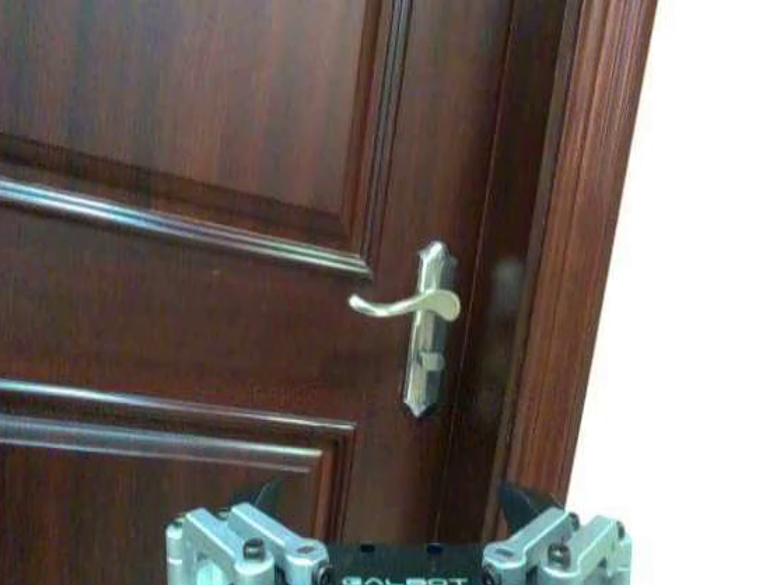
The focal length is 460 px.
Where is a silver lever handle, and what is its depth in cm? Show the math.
Position in the image: (440, 301)
Edge pixels: (350, 305), (460, 305)
Apparent size = 460 - 350 = 110 px
Real size ≈ 11.6 cm
Distance = focal length · real size / apparent size = 460 · 11.6 / 110 = 48.5 cm
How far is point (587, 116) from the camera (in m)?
0.412
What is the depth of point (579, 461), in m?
0.475
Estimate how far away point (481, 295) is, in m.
0.496
